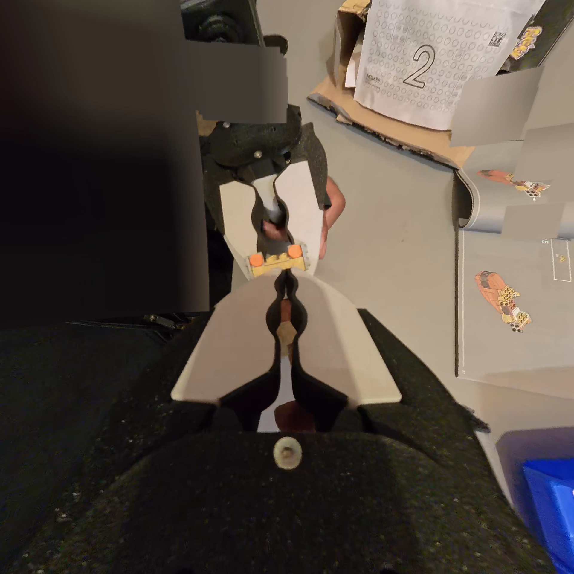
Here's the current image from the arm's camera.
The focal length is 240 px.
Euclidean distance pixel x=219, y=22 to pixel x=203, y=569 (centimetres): 20
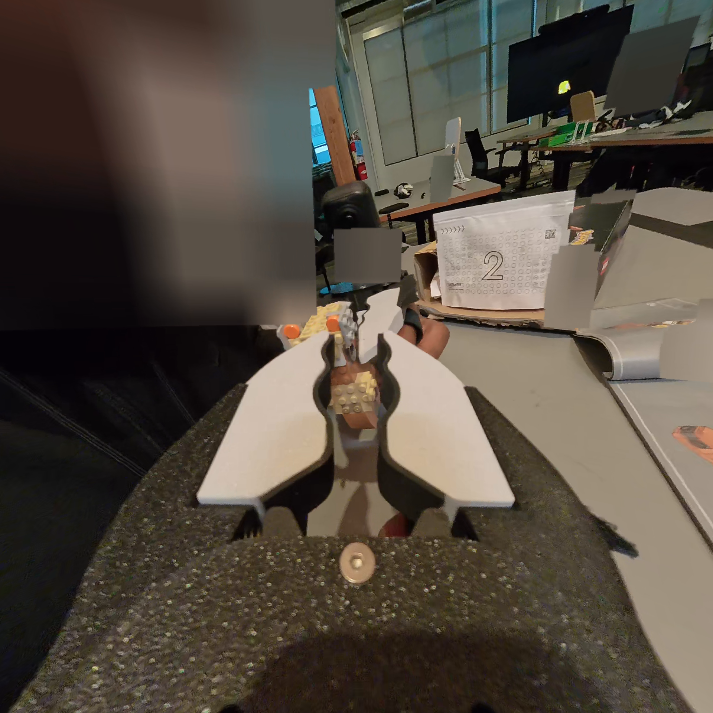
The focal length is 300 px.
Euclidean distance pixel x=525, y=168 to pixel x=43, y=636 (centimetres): 544
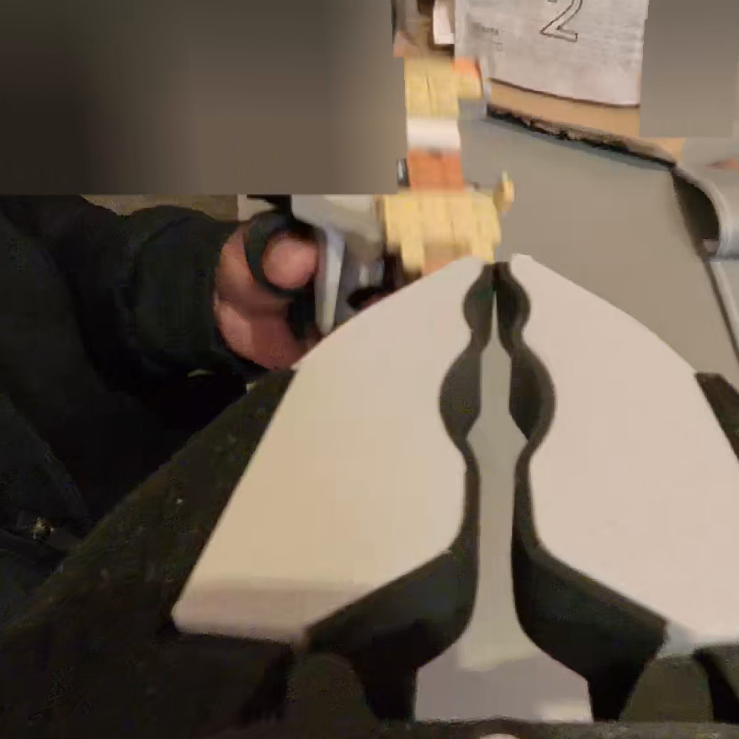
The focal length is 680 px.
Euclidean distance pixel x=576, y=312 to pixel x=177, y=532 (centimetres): 6
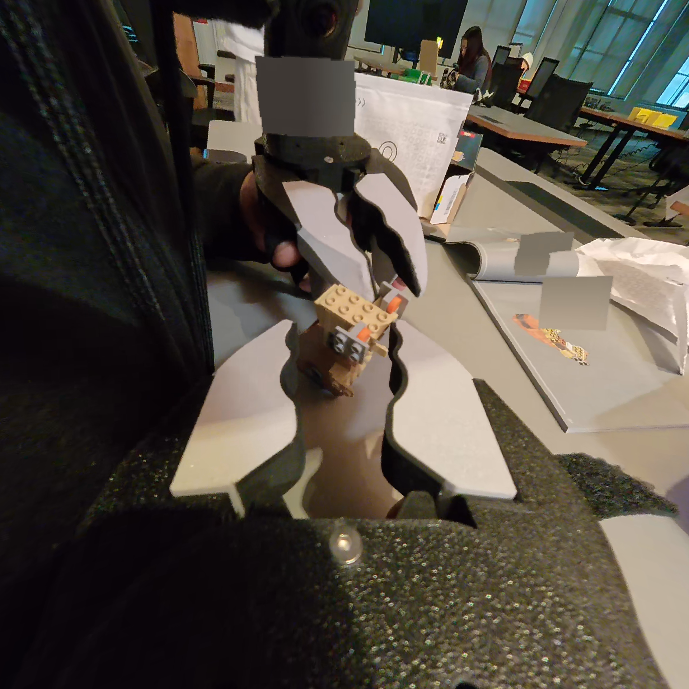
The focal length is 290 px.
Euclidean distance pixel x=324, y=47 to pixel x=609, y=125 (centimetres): 515
